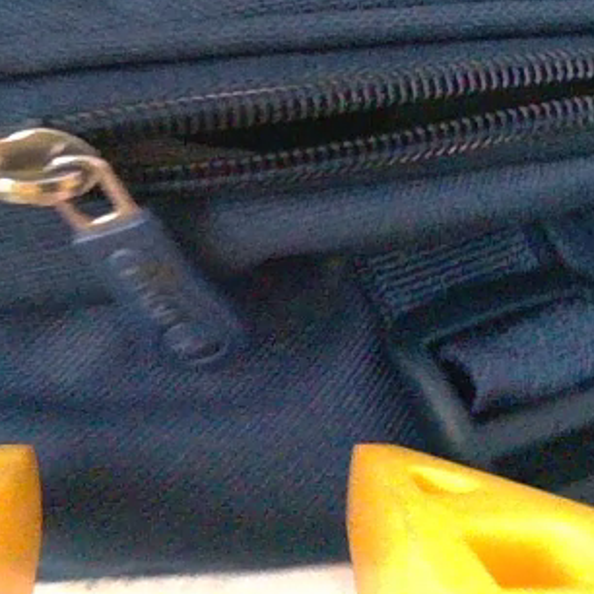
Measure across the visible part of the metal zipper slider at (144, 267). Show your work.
Real size: about 4.0 cm
Edges: (1, 140), (234, 346)
Size in the image = sqrt((234 - 1)^2 + (346 - 140)^2) = 311 px
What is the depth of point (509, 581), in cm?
7.3
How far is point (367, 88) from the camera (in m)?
0.096
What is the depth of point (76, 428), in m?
0.108
